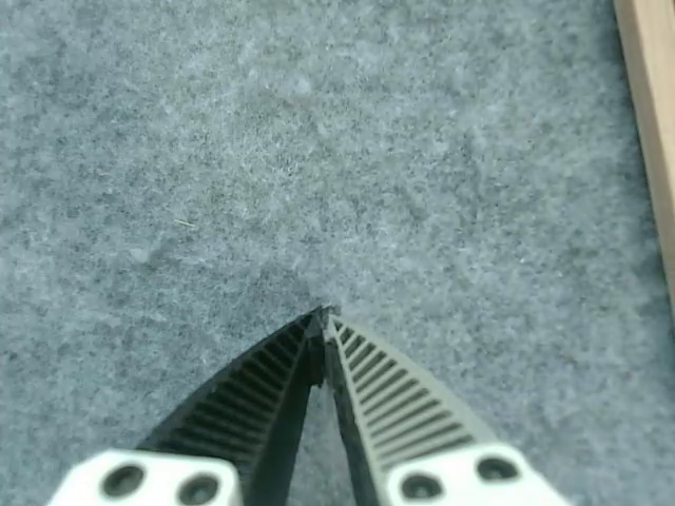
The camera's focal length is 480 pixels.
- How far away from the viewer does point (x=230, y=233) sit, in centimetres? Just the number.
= 14
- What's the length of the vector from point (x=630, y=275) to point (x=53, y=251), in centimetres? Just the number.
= 17
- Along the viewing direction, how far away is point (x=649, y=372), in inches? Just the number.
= 5
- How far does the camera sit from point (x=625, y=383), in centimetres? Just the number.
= 13
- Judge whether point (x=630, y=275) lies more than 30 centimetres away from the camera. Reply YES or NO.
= NO
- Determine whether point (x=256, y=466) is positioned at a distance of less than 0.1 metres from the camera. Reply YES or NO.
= YES
